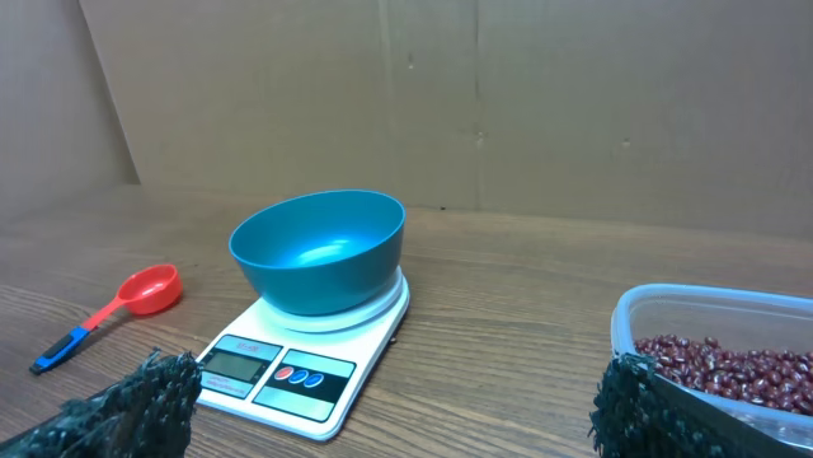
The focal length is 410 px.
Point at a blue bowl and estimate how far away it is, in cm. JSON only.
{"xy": [314, 248], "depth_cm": 47.0}
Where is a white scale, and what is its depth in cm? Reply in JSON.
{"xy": [288, 363], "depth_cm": 34.7}
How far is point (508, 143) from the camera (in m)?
0.590
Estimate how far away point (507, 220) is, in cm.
60.7
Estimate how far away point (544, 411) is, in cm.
30.5
